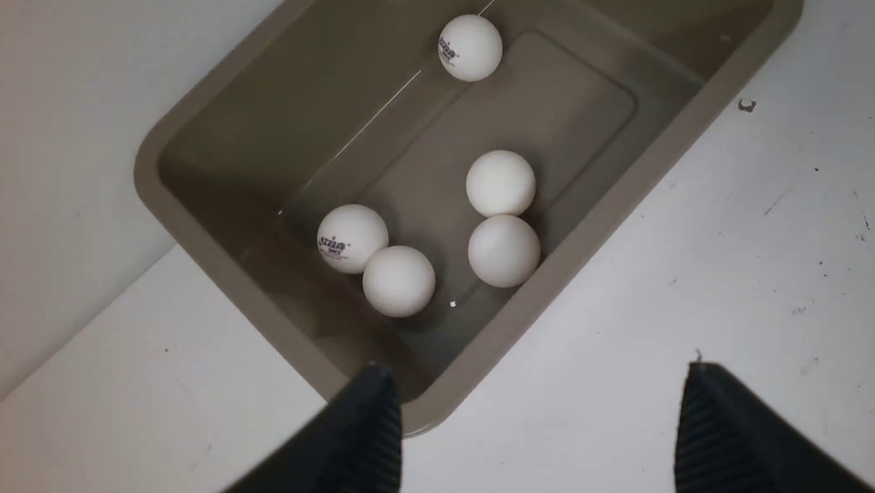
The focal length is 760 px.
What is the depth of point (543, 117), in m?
0.482
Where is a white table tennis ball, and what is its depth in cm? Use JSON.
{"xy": [470, 42], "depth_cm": 45.8}
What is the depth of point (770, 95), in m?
0.469
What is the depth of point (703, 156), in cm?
45.8
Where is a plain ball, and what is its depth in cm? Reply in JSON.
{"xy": [501, 179], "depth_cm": 42.4}
